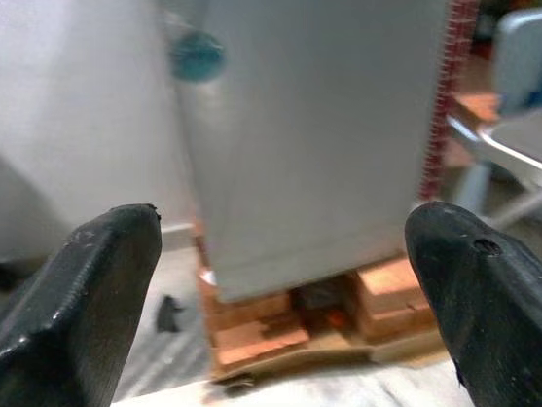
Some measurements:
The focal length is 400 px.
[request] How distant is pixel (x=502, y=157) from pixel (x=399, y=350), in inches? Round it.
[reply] approx. 19 in
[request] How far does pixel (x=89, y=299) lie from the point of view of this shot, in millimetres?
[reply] approx. 63 mm
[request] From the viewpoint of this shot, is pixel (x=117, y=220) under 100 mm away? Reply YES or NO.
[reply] YES
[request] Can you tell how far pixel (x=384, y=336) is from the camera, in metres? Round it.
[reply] approx. 0.90 m
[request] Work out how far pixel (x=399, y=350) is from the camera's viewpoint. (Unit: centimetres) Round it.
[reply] approx. 90 cm
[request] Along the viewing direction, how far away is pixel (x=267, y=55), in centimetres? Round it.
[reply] approx. 57 cm
